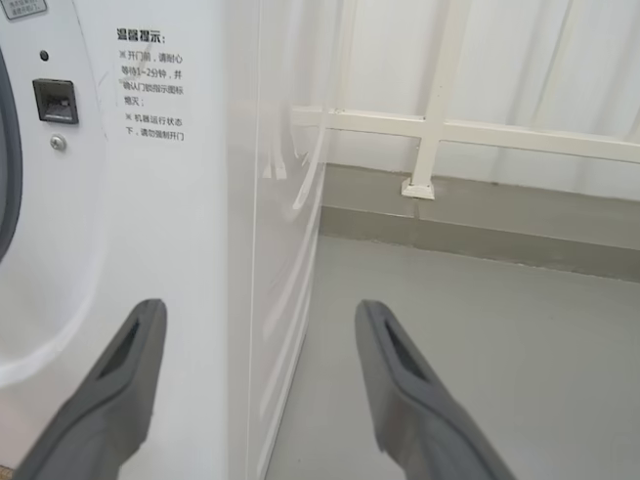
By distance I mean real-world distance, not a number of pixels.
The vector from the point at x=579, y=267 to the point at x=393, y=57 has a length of 61.8 cm.
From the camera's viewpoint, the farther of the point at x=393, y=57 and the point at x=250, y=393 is the point at x=393, y=57.
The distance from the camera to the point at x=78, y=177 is 25.5 cm.
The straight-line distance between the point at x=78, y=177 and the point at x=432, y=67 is 105.2 cm.
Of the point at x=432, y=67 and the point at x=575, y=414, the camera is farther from the point at x=432, y=67.
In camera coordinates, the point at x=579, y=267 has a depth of 109.2 cm.
